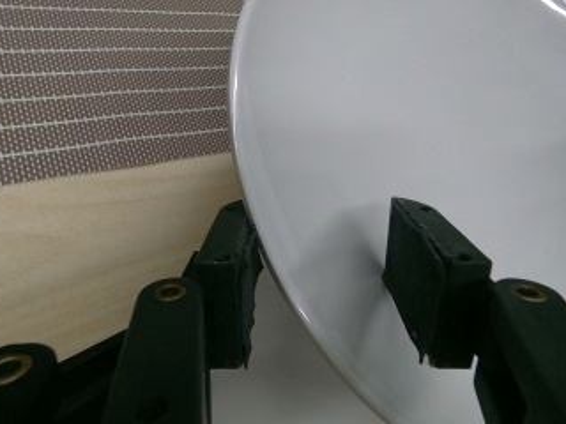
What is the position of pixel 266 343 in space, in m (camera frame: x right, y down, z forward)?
(-0.007, 0.054, 0.157)

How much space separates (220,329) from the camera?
7.4 centimetres

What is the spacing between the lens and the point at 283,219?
9.0 cm

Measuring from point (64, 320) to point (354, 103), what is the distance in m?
0.123

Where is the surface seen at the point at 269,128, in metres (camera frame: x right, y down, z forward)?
(-0.003, -0.020, 0.093)

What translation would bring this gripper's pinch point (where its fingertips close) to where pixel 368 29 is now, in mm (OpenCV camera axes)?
(16, -68, 12)

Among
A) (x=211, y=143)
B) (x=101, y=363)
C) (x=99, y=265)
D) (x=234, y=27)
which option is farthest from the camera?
(x=234, y=27)

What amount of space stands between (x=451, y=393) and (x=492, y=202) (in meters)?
0.072

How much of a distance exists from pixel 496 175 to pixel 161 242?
0.437 feet

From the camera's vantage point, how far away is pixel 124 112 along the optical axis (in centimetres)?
17.7

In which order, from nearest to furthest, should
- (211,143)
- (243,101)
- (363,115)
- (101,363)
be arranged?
(101,363) < (243,101) < (363,115) < (211,143)

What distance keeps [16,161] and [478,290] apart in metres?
0.166

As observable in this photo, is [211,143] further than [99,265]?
Yes

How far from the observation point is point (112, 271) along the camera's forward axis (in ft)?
0.489

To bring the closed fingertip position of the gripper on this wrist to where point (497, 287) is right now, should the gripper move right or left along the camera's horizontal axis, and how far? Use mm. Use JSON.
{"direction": "right", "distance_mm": 27}

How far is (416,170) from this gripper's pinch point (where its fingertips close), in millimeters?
37

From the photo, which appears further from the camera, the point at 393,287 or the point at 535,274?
the point at 535,274

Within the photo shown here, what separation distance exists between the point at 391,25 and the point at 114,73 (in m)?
0.128

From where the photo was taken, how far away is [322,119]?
10.1 cm

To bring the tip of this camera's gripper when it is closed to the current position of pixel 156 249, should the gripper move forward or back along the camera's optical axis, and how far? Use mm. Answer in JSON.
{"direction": "forward", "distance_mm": 45}

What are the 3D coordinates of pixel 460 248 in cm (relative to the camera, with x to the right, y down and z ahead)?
(3.4, 0.7, 7.3)

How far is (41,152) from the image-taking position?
0.514 feet

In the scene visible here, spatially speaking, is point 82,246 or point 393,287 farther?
point 82,246

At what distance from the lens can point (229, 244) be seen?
3.13 inches

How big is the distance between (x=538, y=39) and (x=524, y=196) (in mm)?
82

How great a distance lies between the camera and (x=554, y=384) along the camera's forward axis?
4.8 centimetres

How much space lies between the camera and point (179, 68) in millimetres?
198
